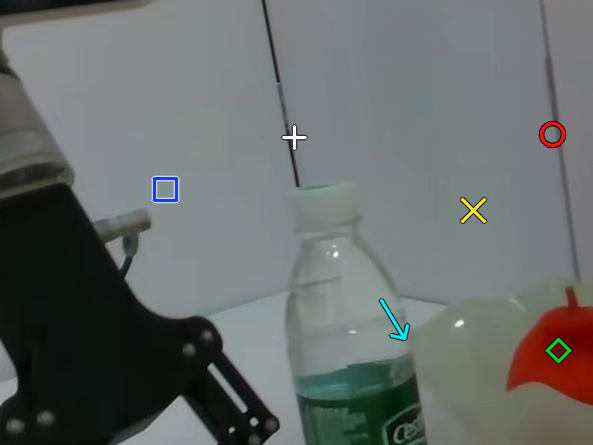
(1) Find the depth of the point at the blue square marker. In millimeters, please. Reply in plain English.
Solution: The point at the blue square marker sits about 960 mm away.
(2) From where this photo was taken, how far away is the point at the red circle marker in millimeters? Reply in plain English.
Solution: It's 702 mm away.
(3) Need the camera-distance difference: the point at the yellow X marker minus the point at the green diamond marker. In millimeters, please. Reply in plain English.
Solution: by 280 mm
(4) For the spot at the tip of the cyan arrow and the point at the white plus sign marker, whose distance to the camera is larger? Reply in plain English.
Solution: The point at the white plus sign marker.
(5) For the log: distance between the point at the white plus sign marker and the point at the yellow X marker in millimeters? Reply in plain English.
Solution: Around 282 mm, point to point.
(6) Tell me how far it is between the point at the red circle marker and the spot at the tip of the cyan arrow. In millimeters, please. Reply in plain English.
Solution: I get 327 mm.
